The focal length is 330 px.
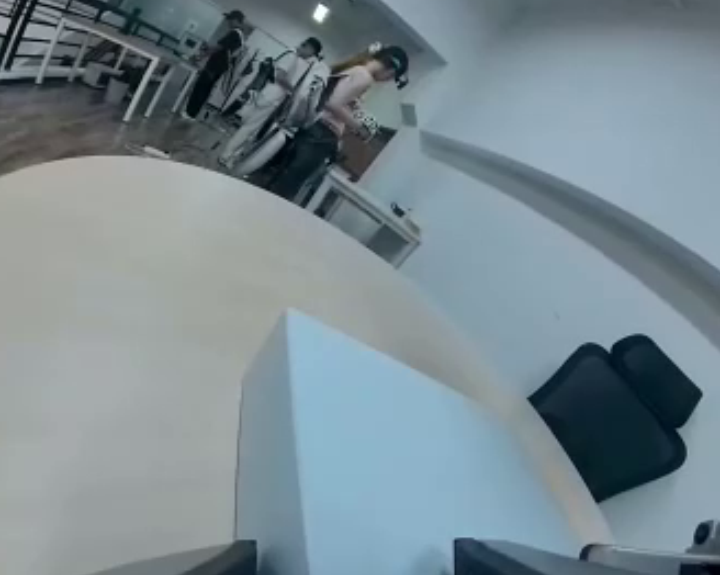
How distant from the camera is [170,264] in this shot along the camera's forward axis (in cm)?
24.9

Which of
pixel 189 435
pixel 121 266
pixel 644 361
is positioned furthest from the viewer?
pixel 644 361

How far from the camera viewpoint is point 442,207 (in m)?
2.438

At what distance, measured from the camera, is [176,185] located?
380 millimetres

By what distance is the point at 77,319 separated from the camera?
0.150 metres

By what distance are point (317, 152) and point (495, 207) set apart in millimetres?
1127

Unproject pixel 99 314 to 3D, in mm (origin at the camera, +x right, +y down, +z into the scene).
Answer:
(-149, 8, 163)

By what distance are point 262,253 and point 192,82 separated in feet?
17.995

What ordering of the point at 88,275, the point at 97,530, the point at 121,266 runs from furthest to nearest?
the point at 121,266, the point at 88,275, the point at 97,530

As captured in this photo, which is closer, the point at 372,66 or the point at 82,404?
the point at 82,404

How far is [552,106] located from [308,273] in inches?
84.35

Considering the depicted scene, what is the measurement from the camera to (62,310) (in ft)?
0.481

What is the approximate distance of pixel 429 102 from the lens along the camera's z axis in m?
2.963

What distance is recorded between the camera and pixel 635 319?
3.518ft

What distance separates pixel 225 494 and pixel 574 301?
1.546m

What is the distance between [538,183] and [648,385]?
1.307m

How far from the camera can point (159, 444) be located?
0.126 m

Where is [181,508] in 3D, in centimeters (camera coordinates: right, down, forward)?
(-7.6, 8.9, 10.7)

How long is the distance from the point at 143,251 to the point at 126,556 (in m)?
0.220

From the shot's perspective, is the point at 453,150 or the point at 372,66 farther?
the point at 453,150

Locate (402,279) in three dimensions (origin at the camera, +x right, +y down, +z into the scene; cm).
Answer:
(10.1, -2.0, 79.7)

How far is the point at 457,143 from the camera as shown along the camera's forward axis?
2.475m

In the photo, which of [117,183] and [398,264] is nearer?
[117,183]
